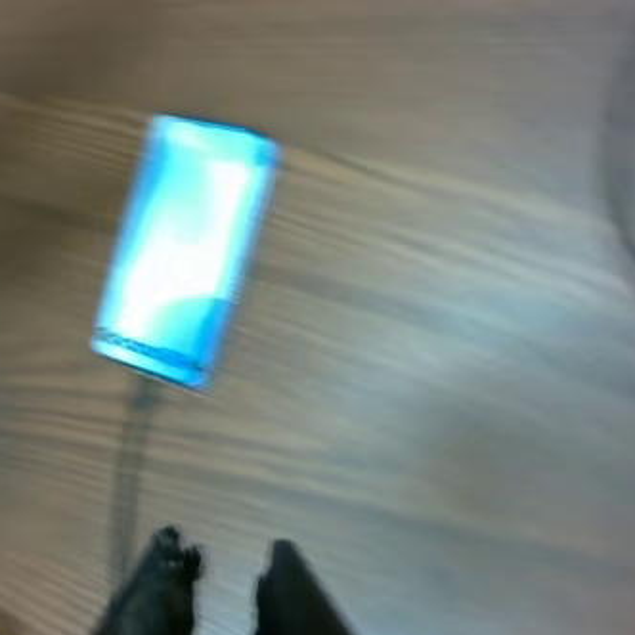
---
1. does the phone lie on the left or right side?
left
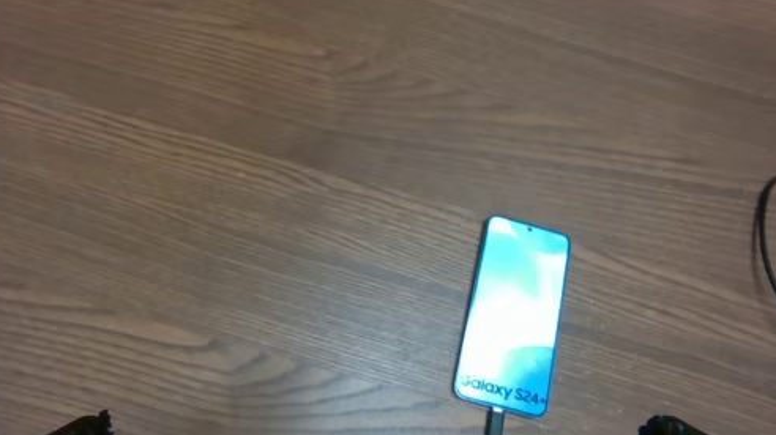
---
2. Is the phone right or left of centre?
right
